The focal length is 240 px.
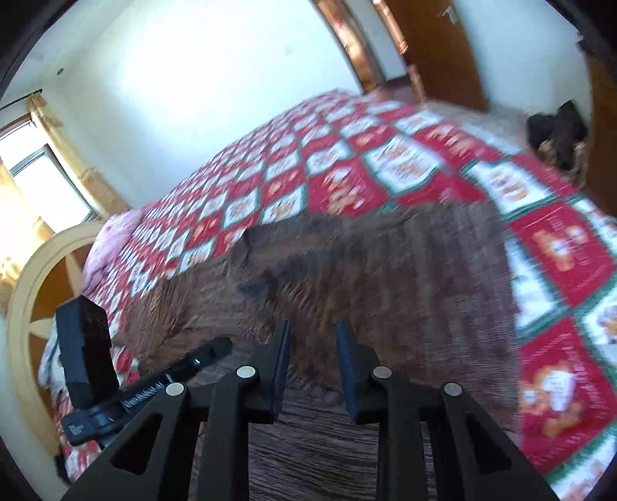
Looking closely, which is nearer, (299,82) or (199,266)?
(199,266)

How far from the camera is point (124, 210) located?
1.63 m

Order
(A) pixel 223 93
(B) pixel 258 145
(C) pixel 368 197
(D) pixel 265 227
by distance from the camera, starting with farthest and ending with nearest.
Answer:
1. (A) pixel 223 93
2. (B) pixel 258 145
3. (D) pixel 265 227
4. (C) pixel 368 197

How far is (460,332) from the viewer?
0.388ft

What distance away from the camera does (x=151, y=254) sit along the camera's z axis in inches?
24.08

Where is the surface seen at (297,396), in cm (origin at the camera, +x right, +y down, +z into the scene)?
(-1.0, 9.4, 15.1)

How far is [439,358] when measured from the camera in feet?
0.39

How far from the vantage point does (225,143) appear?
6.279 ft

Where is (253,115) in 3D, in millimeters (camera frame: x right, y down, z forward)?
(-533, -1368, 1797)

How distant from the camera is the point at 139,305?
409 millimetres

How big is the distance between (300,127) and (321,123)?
10.1 centimetres

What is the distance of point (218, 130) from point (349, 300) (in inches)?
89.02

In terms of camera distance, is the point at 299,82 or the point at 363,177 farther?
the point at 299,82

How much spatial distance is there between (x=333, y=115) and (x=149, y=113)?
2104 mm

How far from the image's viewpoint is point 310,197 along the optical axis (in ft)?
1.08

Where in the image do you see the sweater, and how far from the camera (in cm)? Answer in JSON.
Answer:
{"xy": [386, 278], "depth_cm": 17.4}

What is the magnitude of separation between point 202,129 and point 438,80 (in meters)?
2.35

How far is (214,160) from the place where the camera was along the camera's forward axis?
1065 millimetres
